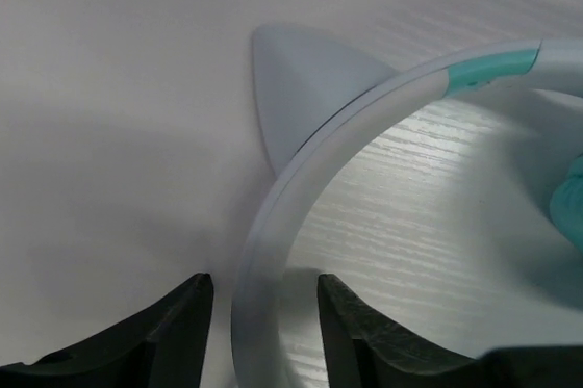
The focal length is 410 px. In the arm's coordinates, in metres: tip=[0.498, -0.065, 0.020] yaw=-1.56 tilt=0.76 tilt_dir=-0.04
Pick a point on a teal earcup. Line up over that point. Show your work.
Teal earcup: at (580, 202)
Spot straight below the gripper: (262, 281)
Error right in the image ≈ 0.095 m
Error up in the image ≈ 0.029 m
Image right, in the arm's axes = (cos(yaw), sin(yaw)) = (cos(-1.56), sin(-1.56)) = (0.011, -1.000)
Image up, in the arm's axes = (-sin(yaw), cos(yaw)) = (1.000, 0.011)
Move = error right × image right + error up × image up = 0.095 × (0.011, -1.000) + 0.029 × (1.000, 0.011) = (0.030, -0.095) m
Goal = tip + move = (0.498, -0.065) + (0.030, -0.095) = (0.528, -0.160) m
Length of the move = √(0.030² + (-0.095)²) = 0.100 m
Lined up to begin with (within 0.02 m)? 0.100 ≥ 0.02, so no
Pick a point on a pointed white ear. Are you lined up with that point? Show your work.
Pointed white ear: at (309, 74)
Spot straight below the gripper: (262, 281)
Error right in the image ≈ 0.017 m
Error up in the image ≈ 0.072 m
Image right, in the arm's axes = (cos(yaw), sin(yaw)) = (cos(-1.56), sin(-1.56)) = (0.011, -1.000)
Image up, in the arm's axes = (-sin(yaw), cos(yaw)) = (1.000, 0.011)
Move = error right × image right + error up × image up = 0.017 × (0.011, -1.000) + 0.072 × (1.000, 0.011) = (0.072, -0.016) m
Goal = tip + move = (0.498, -0.065) + (0.072, -0.016) = (0.570, -0.081) m
Length of the move = √(0.072² + (-0.016)²) = 0.074 m
Lined up (within 0.02 m)? 0.074 ≥ 0.02, so no
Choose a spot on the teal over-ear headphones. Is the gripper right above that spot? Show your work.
Teal over-ear headphones: at (328, 98)
Spot straight below the gripper: (262, 281)
Error right in the image ≈ 0.023 m
Error up in the image ≈ 0.064 m
Image right, in the arm's axes = (cos(yaw), sin(yaw)) = (cos(-1.56), sin(-1.56)) = (0.011, -1.000)
Image up, in the arm's axes = (-sin(yaw), cos(yaw)) = (1.000, 0.011)
Move = error right × image right + error up × image up = 0.023 × (0.011, -1.000) + 0.064 × (1.000, 0.011) = (0.064, -0.022) m
Goal = tip + move = (0.498, -0.065) + (0.064, -0.022) = (0.562, -0.087) m
Length of the move = √(0.064² + (-0.022)²) = 0.068 m
Lined up (within 0.02 m)? 0.068 ≥ 0.02, so no
